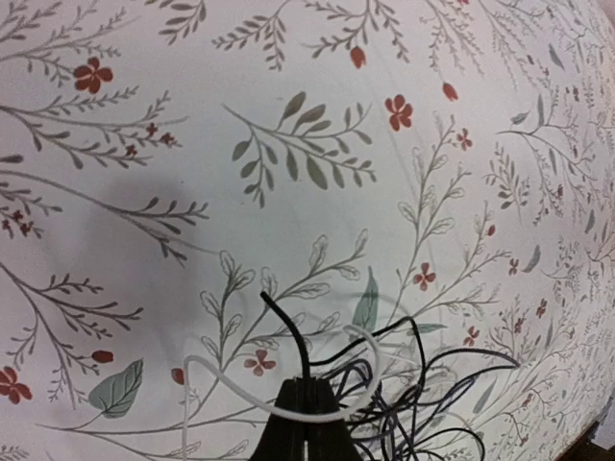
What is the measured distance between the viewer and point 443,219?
0.504 ft

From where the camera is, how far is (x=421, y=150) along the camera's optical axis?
145 mm

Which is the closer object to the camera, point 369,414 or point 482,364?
point 369,414

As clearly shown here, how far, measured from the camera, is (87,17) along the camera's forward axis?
87 mm

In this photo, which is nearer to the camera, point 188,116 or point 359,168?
point 188,116

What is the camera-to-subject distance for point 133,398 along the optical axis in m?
0.106

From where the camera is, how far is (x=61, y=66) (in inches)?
3.40

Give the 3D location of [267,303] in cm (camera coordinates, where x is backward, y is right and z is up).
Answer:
(-12.1, -1.4, -2.9)

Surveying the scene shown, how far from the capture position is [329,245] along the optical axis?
0.430ft

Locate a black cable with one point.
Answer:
[297,337]

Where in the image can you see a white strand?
[222, 379]

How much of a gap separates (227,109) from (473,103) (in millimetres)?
133

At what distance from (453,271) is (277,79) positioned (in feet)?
0.418

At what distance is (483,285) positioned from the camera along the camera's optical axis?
172 millimetres

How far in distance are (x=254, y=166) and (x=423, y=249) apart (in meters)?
0.089

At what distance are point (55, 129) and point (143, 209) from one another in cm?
4.5

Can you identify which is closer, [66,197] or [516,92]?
[66,197]

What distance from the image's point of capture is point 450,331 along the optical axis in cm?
16.4

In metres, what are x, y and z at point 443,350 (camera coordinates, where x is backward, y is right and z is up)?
(-0.164, 0.078, -0.070)
